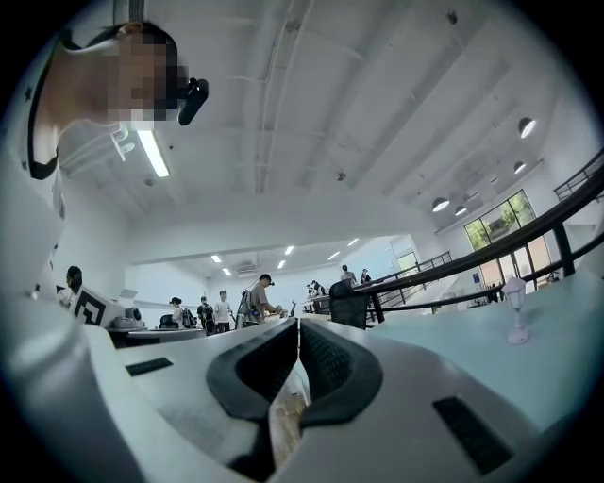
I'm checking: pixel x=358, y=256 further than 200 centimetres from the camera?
Yes.

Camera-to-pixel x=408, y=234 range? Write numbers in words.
Four hundred forty-nine centimetres.

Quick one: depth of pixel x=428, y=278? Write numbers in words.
Seventy-two centimetres.

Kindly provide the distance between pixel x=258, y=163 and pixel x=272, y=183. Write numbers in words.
Seventy-eight centimetres.

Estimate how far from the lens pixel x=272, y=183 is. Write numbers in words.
Two hundred ninety-three centimetres.

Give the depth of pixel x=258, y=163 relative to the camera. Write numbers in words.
Two hundred sixteen centimetres.

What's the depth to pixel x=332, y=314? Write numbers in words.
One hundred forty centimetres.

